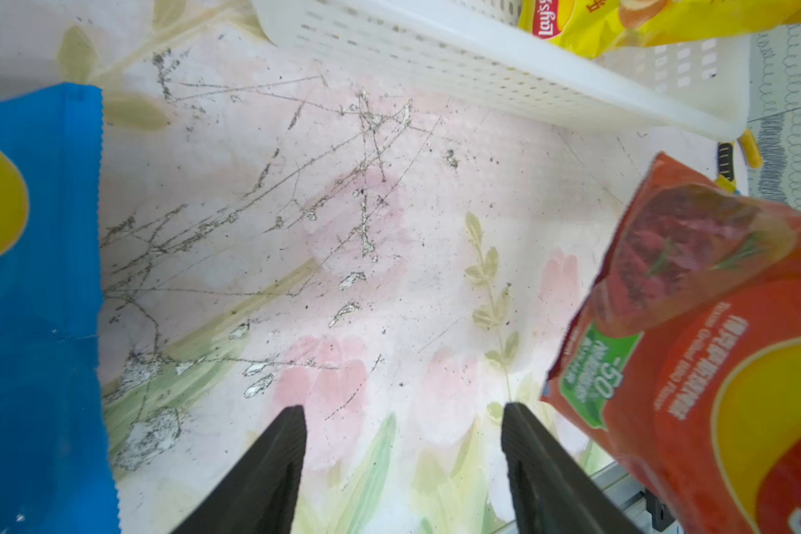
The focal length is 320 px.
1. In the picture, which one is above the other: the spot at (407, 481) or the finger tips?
the finger tips
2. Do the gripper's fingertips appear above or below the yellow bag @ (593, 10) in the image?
below
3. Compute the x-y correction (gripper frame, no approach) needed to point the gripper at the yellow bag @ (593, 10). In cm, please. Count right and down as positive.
(12.7, -12.4)
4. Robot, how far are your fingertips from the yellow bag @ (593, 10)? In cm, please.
26.4
